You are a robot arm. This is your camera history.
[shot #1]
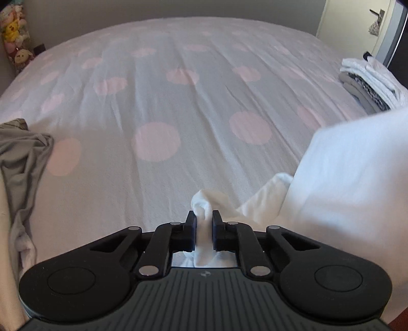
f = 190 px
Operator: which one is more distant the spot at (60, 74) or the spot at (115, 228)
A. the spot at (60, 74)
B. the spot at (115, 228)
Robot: A
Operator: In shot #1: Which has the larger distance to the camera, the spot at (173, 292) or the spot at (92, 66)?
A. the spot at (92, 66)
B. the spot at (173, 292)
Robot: A
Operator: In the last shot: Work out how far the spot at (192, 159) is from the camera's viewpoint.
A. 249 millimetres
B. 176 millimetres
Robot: A
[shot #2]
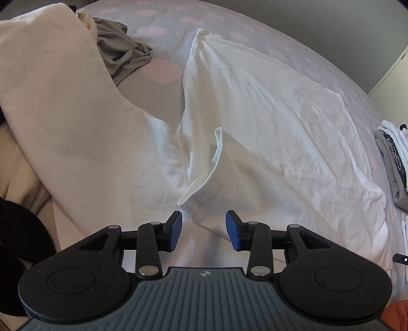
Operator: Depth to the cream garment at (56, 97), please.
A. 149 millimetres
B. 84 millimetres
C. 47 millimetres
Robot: A
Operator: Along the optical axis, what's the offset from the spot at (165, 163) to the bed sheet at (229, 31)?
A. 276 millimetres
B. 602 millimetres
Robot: A
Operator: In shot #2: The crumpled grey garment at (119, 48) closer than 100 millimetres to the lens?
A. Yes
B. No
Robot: B
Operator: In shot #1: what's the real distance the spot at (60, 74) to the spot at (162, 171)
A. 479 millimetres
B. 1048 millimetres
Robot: A
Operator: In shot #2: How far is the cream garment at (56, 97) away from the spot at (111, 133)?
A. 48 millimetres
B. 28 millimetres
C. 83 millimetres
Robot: C
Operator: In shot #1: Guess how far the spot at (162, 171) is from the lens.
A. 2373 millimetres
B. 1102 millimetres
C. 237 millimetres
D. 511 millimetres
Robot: C
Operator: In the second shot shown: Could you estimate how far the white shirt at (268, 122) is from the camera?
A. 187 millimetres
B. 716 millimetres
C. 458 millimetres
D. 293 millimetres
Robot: D
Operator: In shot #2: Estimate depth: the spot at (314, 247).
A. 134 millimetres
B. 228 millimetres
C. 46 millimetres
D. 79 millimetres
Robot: D
